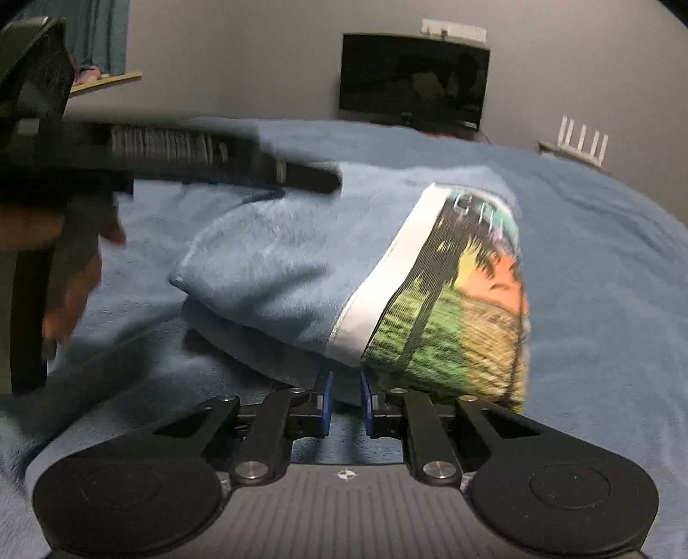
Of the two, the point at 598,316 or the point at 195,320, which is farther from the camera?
the point at 598,316

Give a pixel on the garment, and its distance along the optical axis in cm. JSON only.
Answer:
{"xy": [301, 275], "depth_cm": 16.4}

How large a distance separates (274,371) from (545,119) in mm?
1819

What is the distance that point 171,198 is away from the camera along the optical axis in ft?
1.113

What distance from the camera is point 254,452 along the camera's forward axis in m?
0.063

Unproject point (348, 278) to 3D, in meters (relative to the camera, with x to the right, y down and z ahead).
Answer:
(-0.001, -0.012, 0.165)

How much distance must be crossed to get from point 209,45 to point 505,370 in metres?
2.418

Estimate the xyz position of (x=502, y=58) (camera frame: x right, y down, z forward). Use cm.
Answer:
(78.2, -126.5, 117.0)

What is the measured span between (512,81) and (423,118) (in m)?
0.552

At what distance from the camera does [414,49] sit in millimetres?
1237

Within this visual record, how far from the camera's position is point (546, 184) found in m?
0.559

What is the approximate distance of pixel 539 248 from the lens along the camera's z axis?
33.3 cm

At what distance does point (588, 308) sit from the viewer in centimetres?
26.1

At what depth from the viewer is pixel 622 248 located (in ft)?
1.258

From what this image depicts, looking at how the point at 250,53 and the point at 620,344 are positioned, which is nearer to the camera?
the point at 620,344

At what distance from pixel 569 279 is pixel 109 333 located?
16.94 inches

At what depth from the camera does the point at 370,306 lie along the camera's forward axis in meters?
0.153

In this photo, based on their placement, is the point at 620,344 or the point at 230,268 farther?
the point at 620,344
